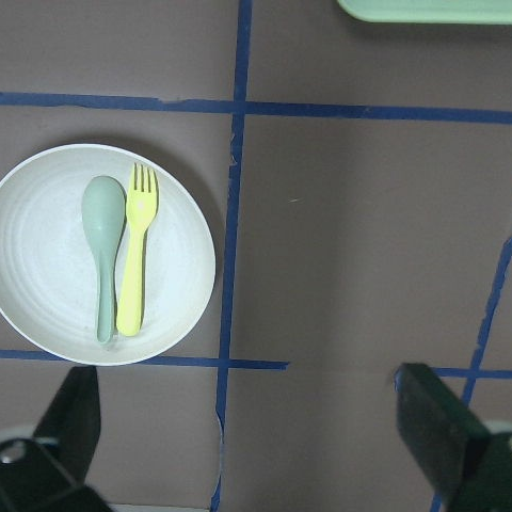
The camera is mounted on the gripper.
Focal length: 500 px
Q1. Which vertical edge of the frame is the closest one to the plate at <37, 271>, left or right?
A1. left

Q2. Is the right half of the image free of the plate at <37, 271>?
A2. yes

